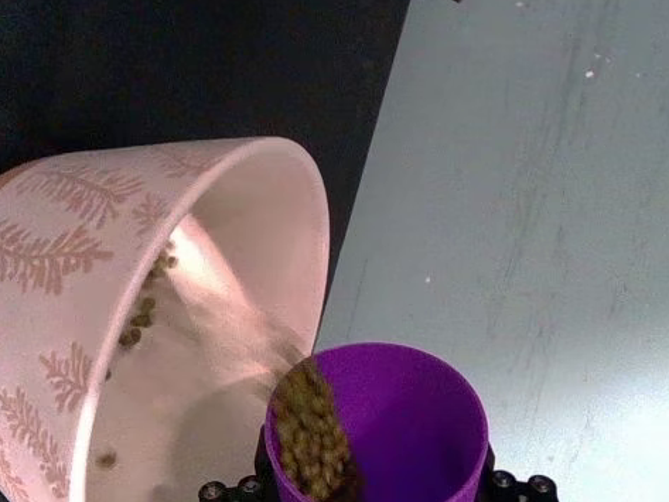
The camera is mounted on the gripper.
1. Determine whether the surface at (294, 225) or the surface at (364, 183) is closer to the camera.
the surface at (294, 225)
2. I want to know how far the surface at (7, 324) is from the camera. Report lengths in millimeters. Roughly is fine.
124 millimeters
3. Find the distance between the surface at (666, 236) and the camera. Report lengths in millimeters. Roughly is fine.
694 millimeters
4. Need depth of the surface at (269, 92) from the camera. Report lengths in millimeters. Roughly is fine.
309 millimeters
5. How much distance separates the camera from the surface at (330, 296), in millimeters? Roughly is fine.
807 millimeters
